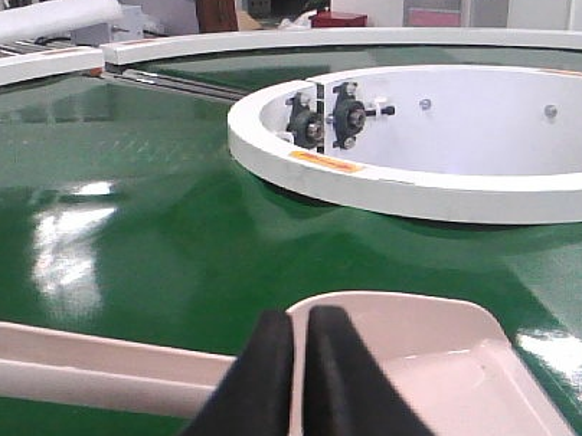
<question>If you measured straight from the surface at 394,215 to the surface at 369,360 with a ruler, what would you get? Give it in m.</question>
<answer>Roughly 0.541m.</answer>
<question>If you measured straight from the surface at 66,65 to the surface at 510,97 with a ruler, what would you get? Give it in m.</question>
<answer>Roughly 0.772m.</answer>
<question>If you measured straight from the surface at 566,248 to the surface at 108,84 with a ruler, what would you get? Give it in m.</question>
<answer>Roughly 0.859m.</answer>
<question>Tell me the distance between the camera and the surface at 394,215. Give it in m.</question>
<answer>Roughly 0.639m.</answer>
